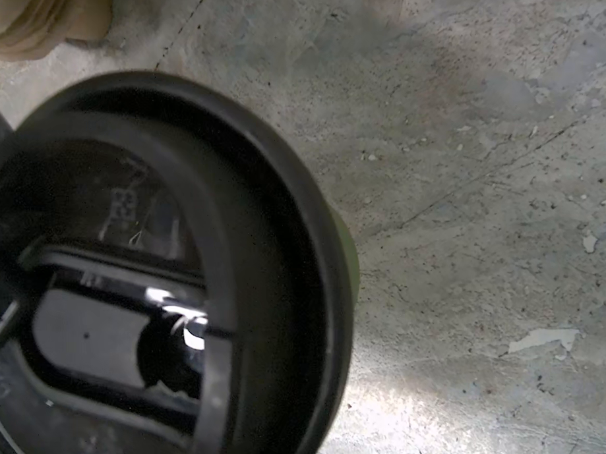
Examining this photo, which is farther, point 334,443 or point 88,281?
point 334,443

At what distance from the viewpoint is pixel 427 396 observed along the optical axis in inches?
6.90

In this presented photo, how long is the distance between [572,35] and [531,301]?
3.40 inches

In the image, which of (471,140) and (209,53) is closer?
(471,140)

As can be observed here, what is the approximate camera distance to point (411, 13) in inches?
7.08

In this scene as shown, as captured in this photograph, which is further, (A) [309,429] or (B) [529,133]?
(B) [529,133]

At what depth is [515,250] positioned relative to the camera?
0.552ft

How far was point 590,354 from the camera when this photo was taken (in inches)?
6.34

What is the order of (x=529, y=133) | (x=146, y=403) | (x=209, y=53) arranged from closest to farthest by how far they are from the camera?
(x=146, y=403)
(x=529, y=133)
(x=209, y=53)

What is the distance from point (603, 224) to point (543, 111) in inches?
1.65

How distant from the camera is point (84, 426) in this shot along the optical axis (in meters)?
0.07

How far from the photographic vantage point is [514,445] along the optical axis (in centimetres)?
16.7

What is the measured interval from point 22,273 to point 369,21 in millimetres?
155

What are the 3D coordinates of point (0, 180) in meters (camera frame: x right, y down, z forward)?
(-0.054, -0.008, 0.078)

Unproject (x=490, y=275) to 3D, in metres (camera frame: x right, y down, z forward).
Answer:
(0.069, 0.018, 0.170)

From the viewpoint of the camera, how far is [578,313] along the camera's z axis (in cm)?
16.3

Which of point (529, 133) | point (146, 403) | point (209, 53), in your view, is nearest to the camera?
point (146, 403)

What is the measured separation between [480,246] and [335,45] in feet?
0.30

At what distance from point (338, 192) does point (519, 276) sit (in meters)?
0.07

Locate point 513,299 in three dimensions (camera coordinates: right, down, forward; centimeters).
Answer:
(7.7, 2.6, 16.8)

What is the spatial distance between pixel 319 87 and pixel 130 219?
0.434ft

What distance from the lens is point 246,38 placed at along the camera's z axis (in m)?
0.20

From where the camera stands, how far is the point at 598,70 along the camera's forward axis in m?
0.16
